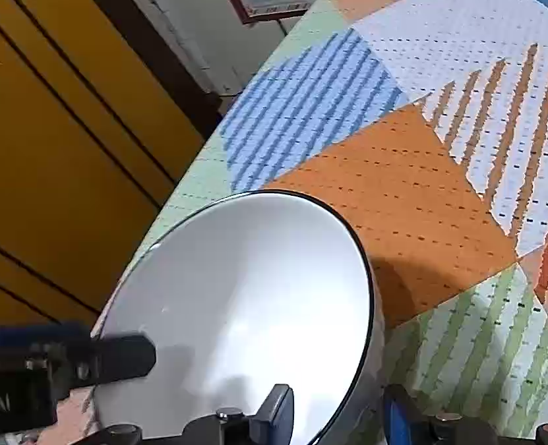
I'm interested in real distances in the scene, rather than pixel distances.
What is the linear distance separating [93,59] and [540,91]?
39.8cm

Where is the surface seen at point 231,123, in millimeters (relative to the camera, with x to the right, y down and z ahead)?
(-31, -71, 350)

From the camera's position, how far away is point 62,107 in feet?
1.467

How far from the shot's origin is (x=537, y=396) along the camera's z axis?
15.1cm

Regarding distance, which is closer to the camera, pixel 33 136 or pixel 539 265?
pixel 539 265

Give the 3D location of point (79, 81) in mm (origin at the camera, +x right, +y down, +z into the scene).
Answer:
(-194, -142, 449)

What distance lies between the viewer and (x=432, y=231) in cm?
21.5

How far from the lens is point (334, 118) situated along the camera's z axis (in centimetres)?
29.8

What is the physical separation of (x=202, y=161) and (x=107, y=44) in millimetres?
213

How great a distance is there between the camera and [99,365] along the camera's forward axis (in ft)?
0.533

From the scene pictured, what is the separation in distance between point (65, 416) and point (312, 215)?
8.13 inches

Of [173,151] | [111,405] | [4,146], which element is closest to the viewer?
[111,405]

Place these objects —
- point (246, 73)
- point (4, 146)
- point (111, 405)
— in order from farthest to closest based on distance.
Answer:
point (246, 73)
point (4, 146)
point (111, 405)

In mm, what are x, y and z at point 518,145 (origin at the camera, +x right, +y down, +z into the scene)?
(118, -41, 220)

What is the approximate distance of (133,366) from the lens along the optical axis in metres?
0.180

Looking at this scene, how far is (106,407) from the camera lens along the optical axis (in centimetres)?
17.1

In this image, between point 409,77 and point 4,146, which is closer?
point 409,77

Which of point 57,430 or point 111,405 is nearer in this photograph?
point 111,405

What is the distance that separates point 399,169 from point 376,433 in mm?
134

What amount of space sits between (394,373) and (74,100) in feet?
1.337

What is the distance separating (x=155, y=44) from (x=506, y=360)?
442 millimetres

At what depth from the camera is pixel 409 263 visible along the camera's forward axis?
0.696 feet

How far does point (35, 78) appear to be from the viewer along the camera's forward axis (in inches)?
16.75
